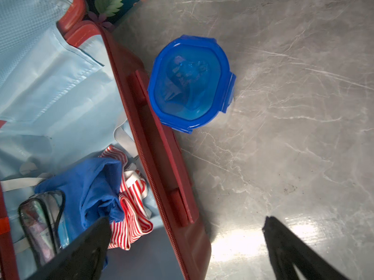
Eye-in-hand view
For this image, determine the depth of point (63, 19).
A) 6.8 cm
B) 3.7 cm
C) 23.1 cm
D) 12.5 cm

C) 23.1 cm

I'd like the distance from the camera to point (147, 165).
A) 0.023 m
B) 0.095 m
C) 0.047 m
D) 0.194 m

D) 0.194 m

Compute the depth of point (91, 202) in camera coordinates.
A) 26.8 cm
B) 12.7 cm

A) 26.8 cm

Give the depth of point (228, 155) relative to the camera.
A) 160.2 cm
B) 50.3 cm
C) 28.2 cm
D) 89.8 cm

C) 28.2 cm

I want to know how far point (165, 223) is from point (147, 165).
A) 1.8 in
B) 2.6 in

B) 2.6 in

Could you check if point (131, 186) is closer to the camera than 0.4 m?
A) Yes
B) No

A) Yes

